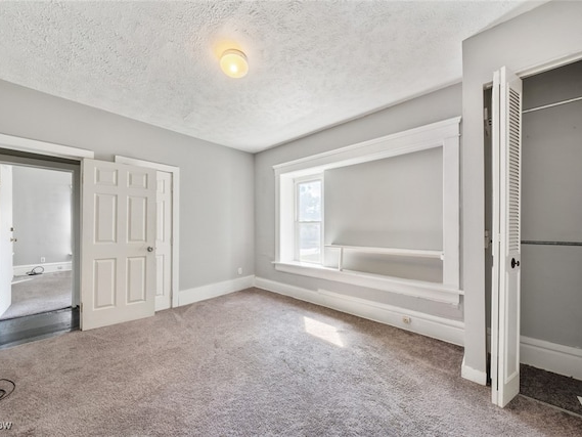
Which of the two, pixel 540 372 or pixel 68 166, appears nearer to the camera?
pixel 540 372

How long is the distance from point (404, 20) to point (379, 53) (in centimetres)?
34

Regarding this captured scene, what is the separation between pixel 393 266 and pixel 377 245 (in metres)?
0.33

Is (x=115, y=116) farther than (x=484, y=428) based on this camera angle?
Yes

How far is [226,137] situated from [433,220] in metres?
3.25

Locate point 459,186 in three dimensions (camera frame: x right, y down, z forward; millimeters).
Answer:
(1717, -324, 2566)

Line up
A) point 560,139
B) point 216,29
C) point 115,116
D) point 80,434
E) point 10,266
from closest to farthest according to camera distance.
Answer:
point 80,434
point 216,29
point 560,139
point 115,116
point 10,266

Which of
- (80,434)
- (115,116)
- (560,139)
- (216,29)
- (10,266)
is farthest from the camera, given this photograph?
(10,266)

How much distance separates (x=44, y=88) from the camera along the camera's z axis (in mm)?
2565

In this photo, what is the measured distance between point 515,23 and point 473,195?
1.24m

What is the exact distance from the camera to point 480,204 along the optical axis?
1973 millimetres

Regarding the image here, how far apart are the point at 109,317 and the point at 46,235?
5.51 metres

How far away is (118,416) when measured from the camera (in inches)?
61.5

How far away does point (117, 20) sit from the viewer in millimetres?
1705

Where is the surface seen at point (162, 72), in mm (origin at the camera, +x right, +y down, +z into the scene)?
(-1240, -1403, 2303)

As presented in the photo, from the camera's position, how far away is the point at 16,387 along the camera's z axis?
1.80 meters

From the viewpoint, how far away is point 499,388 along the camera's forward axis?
170 cm

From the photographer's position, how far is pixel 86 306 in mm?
2828

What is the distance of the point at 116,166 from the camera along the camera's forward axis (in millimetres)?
3079

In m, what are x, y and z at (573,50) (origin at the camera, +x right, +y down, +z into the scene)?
(1.79, -1.06, 1.62)

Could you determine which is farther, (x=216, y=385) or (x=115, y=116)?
(x=115, y=116)

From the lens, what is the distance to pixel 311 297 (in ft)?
12.9

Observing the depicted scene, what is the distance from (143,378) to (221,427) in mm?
906
